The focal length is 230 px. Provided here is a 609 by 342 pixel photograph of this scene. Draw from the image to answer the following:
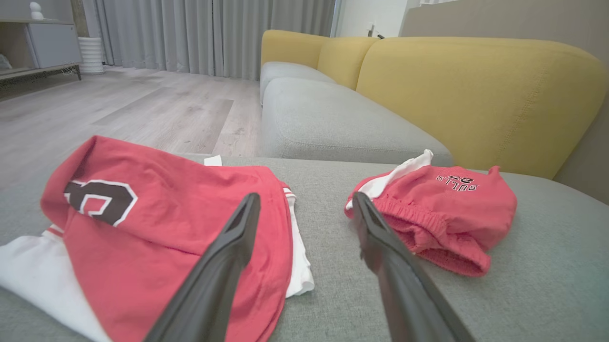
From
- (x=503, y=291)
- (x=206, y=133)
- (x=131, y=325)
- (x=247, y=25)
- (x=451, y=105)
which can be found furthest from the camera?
(x=247, y=25)

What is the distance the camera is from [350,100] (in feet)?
3.299

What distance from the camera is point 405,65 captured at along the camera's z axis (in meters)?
1.065

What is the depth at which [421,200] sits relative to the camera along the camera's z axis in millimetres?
235

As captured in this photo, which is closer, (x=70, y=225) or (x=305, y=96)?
(x=70, y=225)

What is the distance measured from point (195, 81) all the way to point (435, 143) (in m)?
2.777

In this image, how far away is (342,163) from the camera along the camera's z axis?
42.2 centimetres

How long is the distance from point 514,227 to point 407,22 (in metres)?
1.768

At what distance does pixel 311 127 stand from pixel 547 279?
0.547 meters

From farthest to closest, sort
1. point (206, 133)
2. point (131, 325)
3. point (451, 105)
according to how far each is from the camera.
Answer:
point (206, 133) > point (451, 105) > point (131, 325)

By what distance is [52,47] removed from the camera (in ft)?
5.593

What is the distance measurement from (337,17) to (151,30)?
2.350m

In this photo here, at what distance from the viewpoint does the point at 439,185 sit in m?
0.301

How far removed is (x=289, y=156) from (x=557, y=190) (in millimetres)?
592

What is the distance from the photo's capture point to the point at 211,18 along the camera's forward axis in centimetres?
287.4

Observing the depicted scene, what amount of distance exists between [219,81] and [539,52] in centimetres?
298.5

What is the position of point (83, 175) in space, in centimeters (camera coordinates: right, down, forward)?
(-18.4, -0.5, 18.6)

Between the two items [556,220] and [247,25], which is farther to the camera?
[247,25]

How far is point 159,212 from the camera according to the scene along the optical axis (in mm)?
180

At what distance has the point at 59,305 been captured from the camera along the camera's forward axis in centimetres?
14.3

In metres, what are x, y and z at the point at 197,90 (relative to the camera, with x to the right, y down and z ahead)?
(-1.082, -0.923, 2.327)

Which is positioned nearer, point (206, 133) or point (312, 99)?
point (312, 99)

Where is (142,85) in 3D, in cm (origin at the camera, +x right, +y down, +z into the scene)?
(-156.9, -93.7, 220.3)
